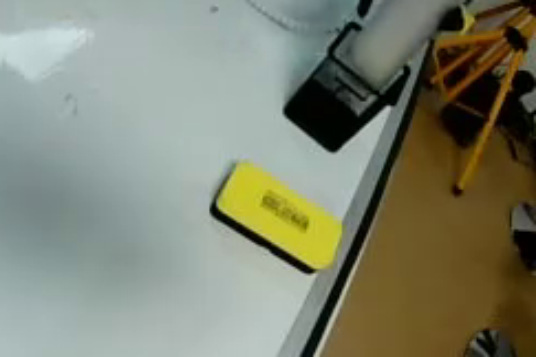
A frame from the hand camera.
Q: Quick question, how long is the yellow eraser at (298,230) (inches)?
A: 4.3in.
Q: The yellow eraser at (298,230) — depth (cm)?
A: 38.6cm.
